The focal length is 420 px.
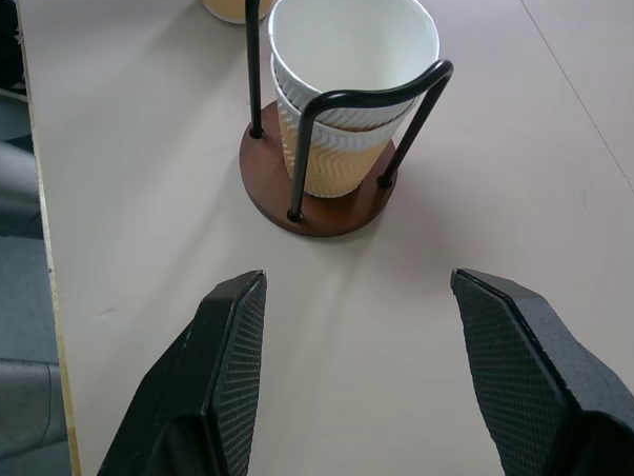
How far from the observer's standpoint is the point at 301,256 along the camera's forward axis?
0.266 meters

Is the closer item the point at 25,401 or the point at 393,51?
the point at 393,51

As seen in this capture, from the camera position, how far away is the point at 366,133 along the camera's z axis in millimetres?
186

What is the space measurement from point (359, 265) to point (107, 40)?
0.792ft

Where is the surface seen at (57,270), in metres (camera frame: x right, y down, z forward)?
(-0.154, 0.019, 0.244)

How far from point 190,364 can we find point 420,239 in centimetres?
23.1

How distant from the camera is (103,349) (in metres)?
0.235

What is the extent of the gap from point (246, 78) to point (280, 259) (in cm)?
13.8

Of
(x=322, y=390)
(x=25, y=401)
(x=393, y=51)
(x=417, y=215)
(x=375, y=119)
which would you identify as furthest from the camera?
(x=25, y=401)

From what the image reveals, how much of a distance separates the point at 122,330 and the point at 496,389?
219 mm

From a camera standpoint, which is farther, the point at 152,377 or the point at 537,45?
the point at 537,45

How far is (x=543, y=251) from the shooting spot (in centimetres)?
28.7

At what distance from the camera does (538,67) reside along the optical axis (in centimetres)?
34.1

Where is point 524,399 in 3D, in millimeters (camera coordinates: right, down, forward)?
(35, 27, 69)

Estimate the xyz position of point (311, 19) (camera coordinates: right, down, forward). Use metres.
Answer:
(-0.002, -0.102, 0.193)

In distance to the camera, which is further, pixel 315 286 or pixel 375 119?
pixel 315 286

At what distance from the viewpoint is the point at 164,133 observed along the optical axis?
280mm

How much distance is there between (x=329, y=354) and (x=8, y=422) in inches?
12.93

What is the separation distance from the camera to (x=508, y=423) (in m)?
0.075

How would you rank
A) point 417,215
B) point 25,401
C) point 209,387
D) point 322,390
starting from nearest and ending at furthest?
1. point 209,387
2. point 322,390
3. point 417,215
4. point 25,401

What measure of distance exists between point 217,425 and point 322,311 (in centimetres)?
19.7

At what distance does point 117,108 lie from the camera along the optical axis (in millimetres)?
281

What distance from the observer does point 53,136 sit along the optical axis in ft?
0.882
